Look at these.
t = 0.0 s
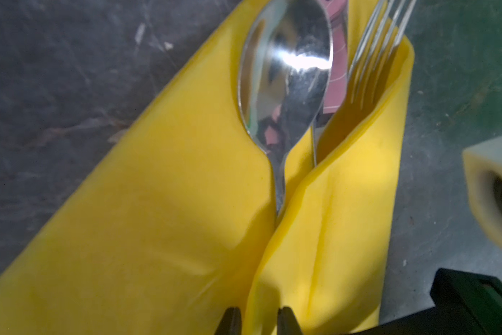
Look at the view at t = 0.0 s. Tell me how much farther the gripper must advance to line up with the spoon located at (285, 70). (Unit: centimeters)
approximately 2.4 centimetres
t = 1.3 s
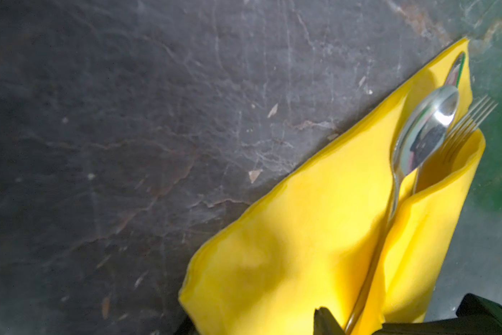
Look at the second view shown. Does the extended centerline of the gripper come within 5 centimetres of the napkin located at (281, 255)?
yes
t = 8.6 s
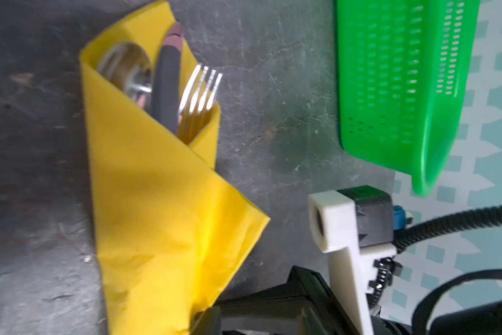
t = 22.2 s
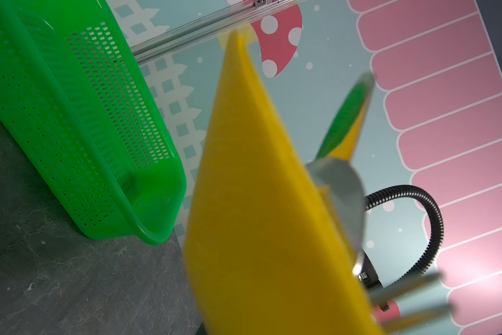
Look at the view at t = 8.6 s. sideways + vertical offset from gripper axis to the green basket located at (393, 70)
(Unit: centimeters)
12.6 centimetres right, 7.7 centimetres up
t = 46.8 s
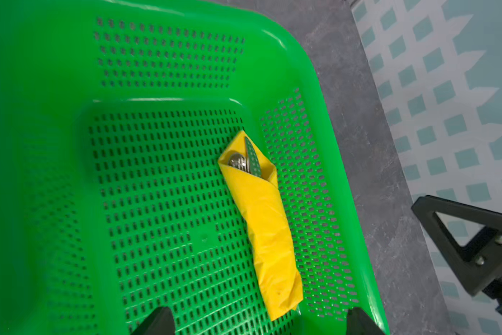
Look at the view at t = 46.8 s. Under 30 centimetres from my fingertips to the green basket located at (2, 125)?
yes
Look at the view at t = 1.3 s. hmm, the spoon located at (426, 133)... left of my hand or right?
right
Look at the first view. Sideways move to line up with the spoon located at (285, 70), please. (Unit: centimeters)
1.0 centimetres right
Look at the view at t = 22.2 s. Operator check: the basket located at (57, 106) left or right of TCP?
left
